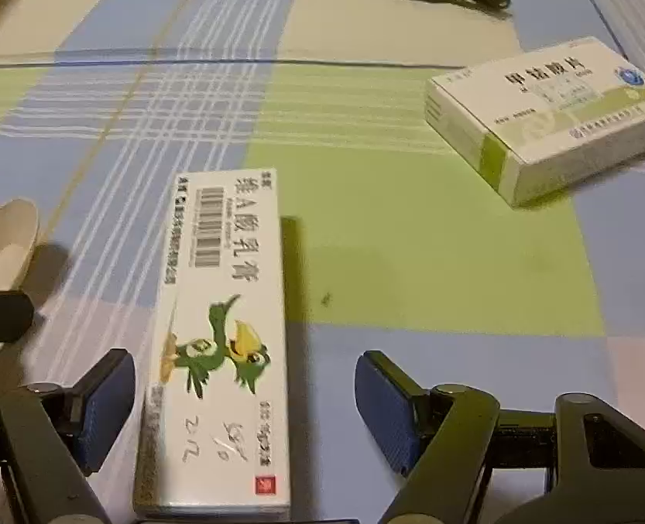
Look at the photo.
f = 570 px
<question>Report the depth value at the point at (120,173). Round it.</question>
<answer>Its depth is about 25 centimetres.</answer>
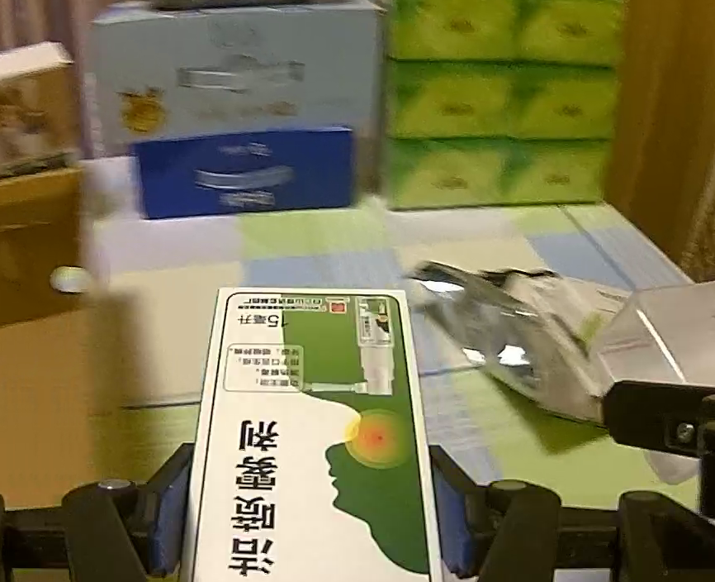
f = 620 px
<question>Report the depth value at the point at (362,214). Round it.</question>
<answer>Its depth is about 65 centimetres.</answer>
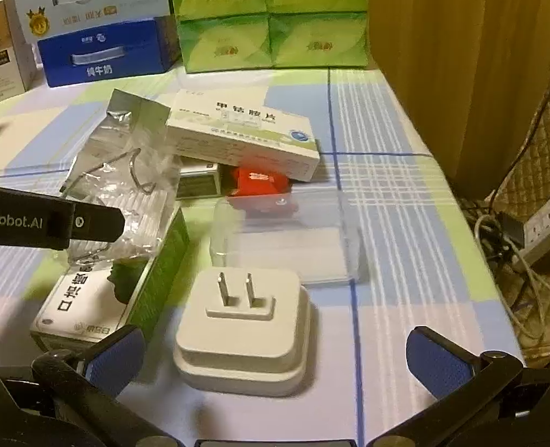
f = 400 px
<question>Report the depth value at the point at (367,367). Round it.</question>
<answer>Its depth is about 19 centimetres.</answer>
